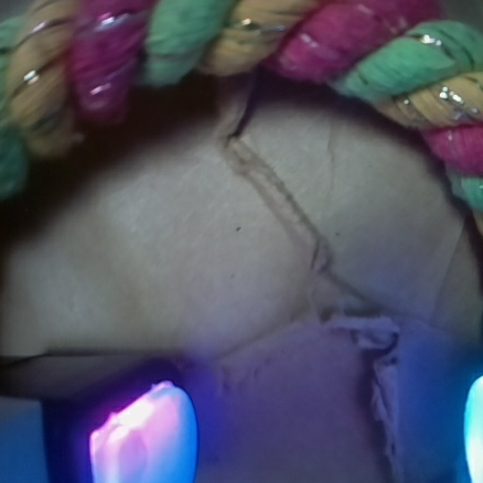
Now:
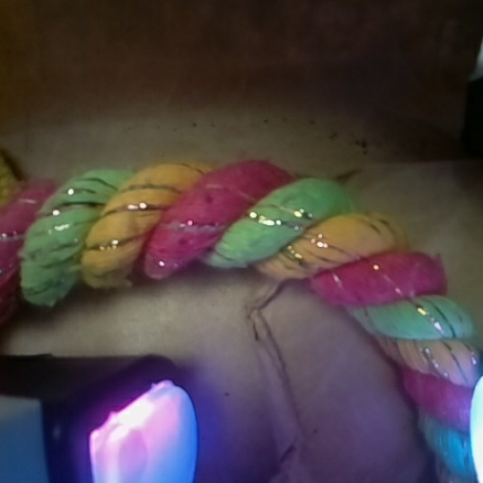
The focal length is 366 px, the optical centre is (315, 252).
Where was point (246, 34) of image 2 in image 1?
out of view
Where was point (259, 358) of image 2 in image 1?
[257, 184]
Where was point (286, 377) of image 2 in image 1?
[292, 193]
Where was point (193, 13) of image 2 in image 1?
out of view
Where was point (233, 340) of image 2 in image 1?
[221, 176]
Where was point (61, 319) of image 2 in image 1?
[40, 225]
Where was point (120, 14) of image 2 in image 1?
out of view
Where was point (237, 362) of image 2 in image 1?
[235, 196]
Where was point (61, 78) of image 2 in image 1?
out of view
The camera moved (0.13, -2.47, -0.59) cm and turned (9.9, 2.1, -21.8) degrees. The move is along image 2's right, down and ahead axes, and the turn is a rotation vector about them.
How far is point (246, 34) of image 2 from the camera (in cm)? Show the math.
In image 1: out of view, so can't triangulate
Depth ~ 7.0 cm
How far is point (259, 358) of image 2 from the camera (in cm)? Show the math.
In image 1: (257, 184)
Lens distortion: small
Corrected for the turn = (257, 184) rotated by (-9.9, -2.1, 21.8) degrees = (262, 228)
Disparity in y = 228 - 358 = -130 px
Pixels from centre = 228 - 252 = -24 px
Depth = (focal length * move down - pixels from centre * move ahead) / disparity = (366 * (-2.47) - (-24) * (-0.59)) / (-130) = (-904.02 - 14.16) / (-130) = -918.18 / (-130) = 7.1 cm
